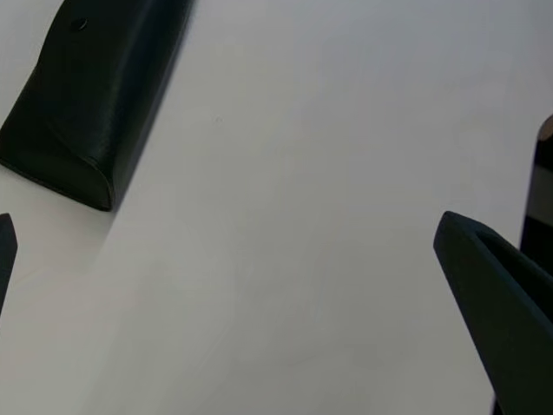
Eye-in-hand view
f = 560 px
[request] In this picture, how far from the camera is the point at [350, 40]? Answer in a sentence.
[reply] Along the camera's viewing axis, the point at [350, 40] is 395 mm out.
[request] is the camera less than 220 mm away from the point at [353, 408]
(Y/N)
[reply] N
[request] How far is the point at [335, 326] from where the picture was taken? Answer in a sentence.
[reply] The camera is separated from the point at [335, 326] by 304 mm.
